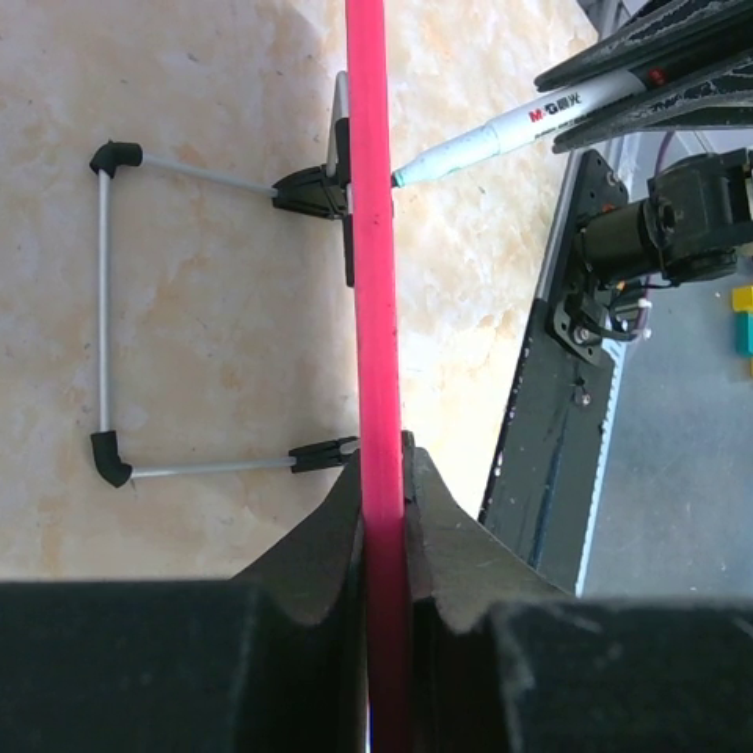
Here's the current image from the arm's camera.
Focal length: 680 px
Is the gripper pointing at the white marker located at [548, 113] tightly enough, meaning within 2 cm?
No
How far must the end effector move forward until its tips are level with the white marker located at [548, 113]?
Around 9.1 cm
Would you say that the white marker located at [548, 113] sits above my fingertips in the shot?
Yes
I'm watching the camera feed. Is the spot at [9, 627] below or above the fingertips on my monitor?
Below
